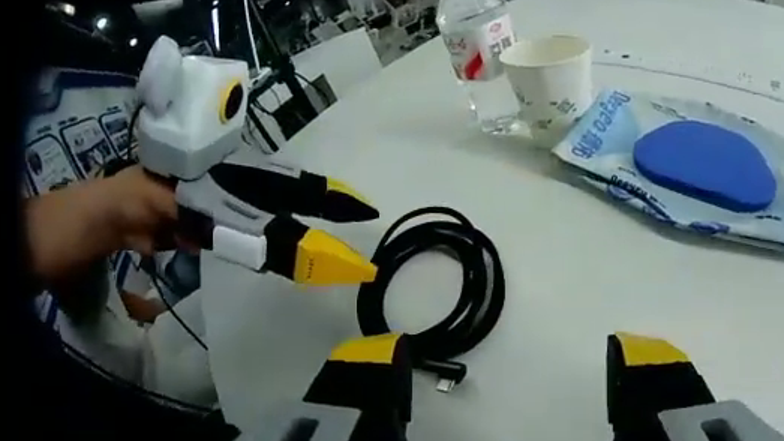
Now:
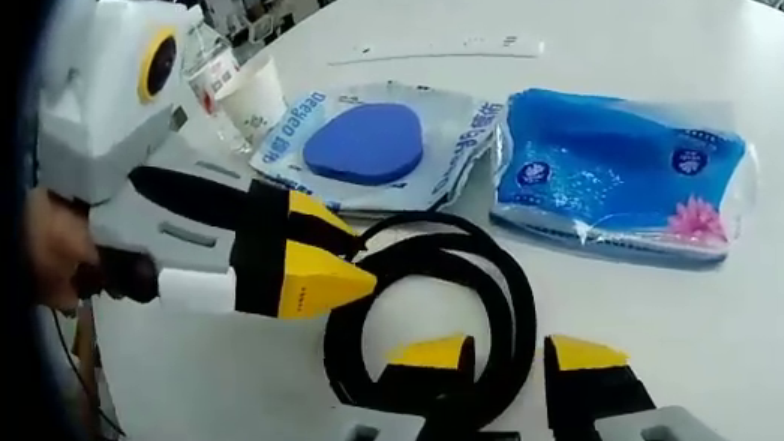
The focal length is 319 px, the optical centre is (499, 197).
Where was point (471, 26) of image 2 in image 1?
[723, 56]
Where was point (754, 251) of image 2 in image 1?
out of view
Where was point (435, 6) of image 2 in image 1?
[664, 24]
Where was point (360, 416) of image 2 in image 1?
on the gripper
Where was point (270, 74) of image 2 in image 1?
[589, 55]
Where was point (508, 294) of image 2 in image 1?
moved
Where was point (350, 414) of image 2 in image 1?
on the gripper
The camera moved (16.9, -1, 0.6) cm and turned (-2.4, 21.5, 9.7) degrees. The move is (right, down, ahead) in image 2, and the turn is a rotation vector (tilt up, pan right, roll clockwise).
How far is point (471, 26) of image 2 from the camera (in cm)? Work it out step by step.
Match in image 1: (723, 56)
Lens distortion: too large to triangulate
Estimated depth: about 38.9 cm
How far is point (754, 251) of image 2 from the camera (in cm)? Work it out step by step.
Match in image 1: out of view, so can't triangulate
Estimated depth: about 14.6 cm
